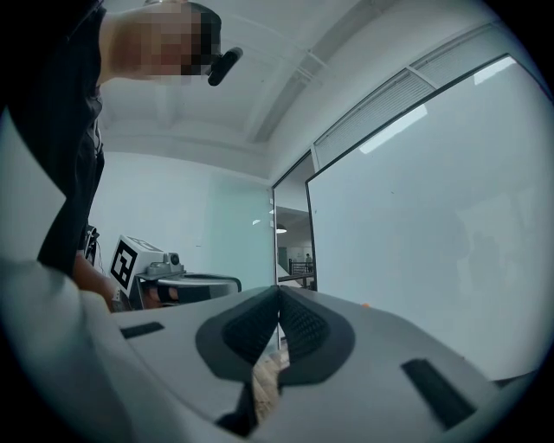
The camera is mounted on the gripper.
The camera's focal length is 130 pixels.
I want the one farther from the camera, the spot at pixel (389,256) or the spot at pixel (243,306).
The spot at pixel (389,256)
In terms of distance to the camera, which is greater: the spot at pixel (362,189) or the spot at pixel (215,227)?
The spot at pixel (215,227)
I need to know: is the spot at pixel (204,246) nearer the camera than the spot at pixel (245,295) is?
No
Would you say the spot at pixel (325,186) lies more than 100 cm from where the camera is?
No
Estimate the real-world distance between the spot at pixel (325,186) and the spot at pixel (215,227).
137.4 cm
